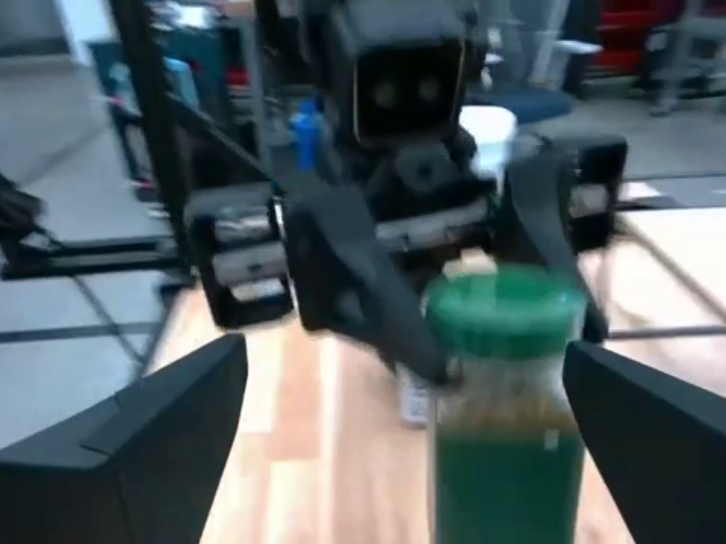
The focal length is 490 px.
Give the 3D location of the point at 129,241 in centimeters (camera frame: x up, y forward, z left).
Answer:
(4.8, 75.6, 36.1)

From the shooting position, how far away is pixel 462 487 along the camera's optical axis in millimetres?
141

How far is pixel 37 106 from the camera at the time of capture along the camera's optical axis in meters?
4.692

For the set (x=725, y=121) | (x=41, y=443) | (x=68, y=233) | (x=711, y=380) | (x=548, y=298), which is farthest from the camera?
(x=725, y=121)

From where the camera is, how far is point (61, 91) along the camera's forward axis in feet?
16.833

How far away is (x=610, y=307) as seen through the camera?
1.913ft

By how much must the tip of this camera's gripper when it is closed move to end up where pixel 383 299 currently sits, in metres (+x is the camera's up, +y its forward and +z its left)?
(0.011, 0.042, 0.004)

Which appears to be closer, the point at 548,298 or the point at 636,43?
the point at 548,298

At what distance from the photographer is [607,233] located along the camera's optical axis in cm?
22.2

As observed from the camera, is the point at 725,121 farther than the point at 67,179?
Yes

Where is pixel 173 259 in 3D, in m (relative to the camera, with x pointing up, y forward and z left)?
(0.018, 0.701, 0.272)

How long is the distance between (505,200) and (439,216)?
29 mm

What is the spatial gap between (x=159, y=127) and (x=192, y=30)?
76.69 inches

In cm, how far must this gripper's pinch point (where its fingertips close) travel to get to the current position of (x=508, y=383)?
3.8

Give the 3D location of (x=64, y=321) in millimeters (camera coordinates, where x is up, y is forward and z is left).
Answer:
(-199, 1960, 1205)

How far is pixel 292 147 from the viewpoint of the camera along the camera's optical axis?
2.653 m

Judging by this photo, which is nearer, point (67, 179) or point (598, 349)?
point (598, 349)

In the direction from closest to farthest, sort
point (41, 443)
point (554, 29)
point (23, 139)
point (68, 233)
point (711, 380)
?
point (41, 443)
point (711, 380)
point (68, 233)
point (554, 29)
point (23, 139)

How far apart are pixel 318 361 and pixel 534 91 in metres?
2.663

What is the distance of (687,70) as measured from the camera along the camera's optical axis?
153.22 inches

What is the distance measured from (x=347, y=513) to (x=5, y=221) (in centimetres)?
60.4

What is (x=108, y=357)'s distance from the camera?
5.761ft

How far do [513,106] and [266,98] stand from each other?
130.4cm

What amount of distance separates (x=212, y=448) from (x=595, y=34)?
184.89 inches

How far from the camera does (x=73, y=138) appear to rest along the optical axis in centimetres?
393.6

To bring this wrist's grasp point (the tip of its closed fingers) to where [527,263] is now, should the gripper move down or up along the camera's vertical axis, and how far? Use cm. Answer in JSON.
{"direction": "up", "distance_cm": 2.2}

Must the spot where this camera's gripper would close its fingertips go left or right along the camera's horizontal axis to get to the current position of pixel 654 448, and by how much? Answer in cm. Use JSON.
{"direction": "right", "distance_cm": 3.7}
